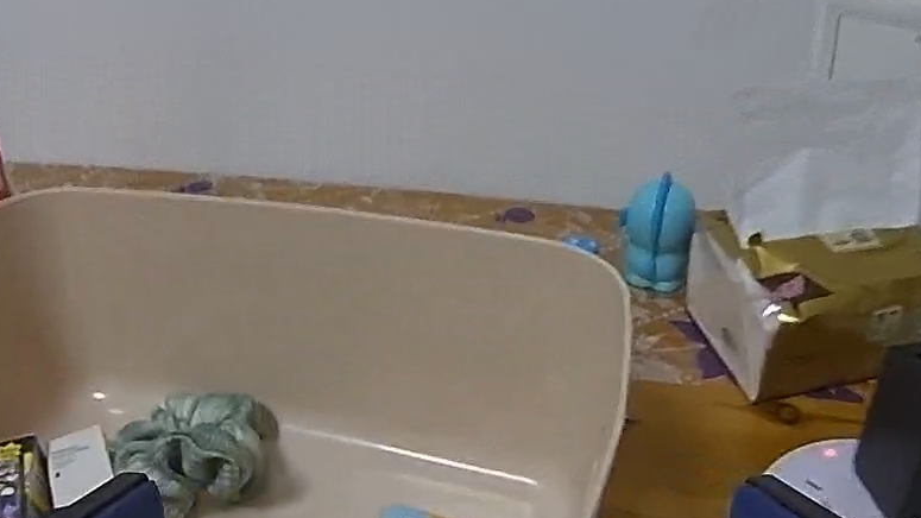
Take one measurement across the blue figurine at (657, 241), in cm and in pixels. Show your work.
Real size ~ 7.1 cm
Endpoints: (657, 178), (657, 295)
Size in pixels = 295 - 178 = 117 px
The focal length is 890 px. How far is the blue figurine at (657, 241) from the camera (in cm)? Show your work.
Depth = focal length * real size / size in pixels = 890 * 7.1 / 117 = 54.0 cm
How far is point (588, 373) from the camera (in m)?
0.338
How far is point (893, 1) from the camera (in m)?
0.506
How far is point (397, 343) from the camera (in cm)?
37.6
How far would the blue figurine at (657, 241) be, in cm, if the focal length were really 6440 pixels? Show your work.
Depth = focal length * real size / size in pixels = 6440 * 7.1 / 117 = 390.8 cm
